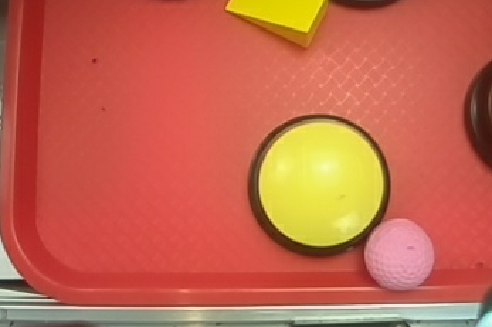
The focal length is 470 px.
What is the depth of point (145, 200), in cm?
29.5
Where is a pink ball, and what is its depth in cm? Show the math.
Pixel: (399, 255)
Edges: (374, 230), (424, 280)
Size in pixels = √((424 - 374)² + (280 - 230)²) = 71 px
True size ≈ 4.1 cm
Distance = focal length · true size / size in pixels = 470 · 4.1 / 71 = 27.1 cm
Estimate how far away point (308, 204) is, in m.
0.265
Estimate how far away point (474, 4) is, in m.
0.304
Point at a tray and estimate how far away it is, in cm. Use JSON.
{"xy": [160, 220], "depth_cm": 29.5}
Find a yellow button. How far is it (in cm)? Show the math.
Pixel: (319, 183)
Edges: (250, 186), (389, 186)
Size in pixels = 389 - 250 = 139 px
True size ≈ 8.1 cm
Distance = focal length · true size / size in pixels = 470 · 8.1 / 139 = 27.4 cm
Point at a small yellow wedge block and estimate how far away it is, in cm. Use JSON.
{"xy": [280, 4], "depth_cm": 28.4}
